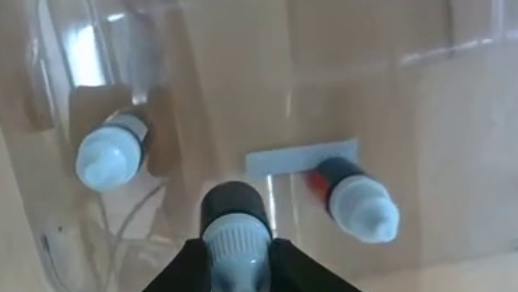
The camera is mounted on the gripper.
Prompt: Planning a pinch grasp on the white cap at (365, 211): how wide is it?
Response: 0.9 inches

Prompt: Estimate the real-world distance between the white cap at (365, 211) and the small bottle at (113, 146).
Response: 2.9 inches

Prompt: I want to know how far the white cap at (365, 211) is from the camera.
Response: 5.1 inches

